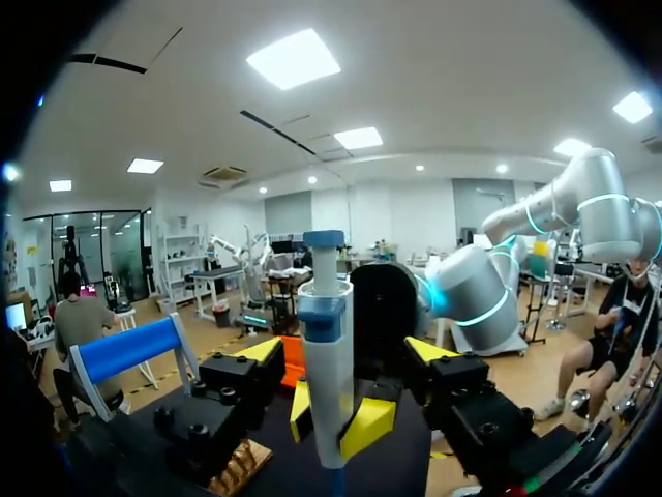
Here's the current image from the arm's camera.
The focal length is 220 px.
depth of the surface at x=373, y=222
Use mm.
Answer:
The surface at x=373, y=222 sits about 5120 mm away.
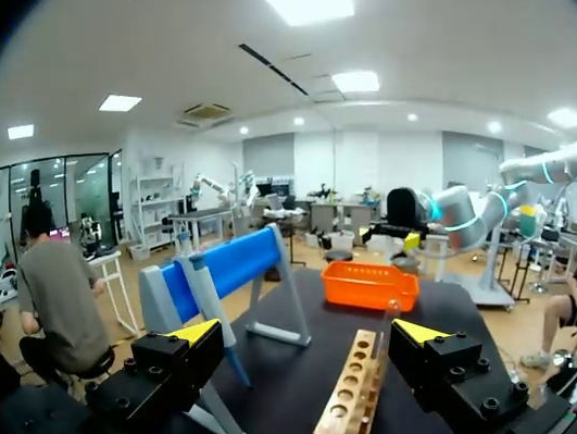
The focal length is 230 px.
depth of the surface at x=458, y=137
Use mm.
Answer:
The surface at x=458, y=137 sits about 4082 mm away.
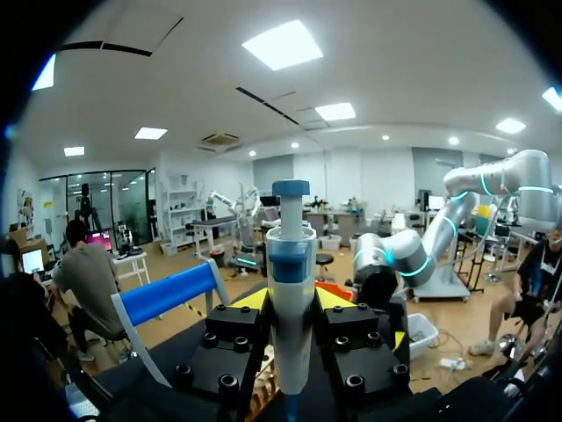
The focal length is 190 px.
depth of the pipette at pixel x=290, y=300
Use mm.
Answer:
The pipette at pixel x=290, y=300 sits about 82 mm away.
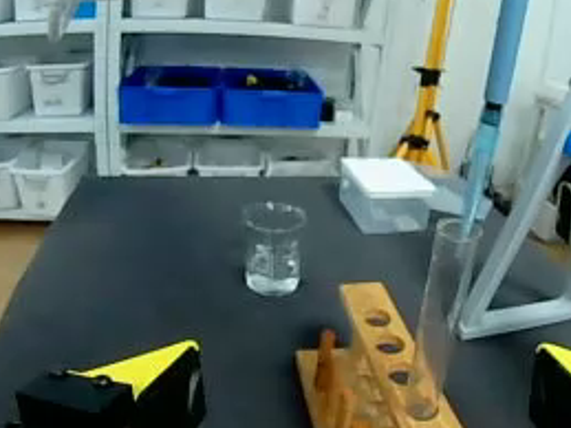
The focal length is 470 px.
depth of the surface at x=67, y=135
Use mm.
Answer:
The surface at x=67, y=135 sits about 2117 mm away.
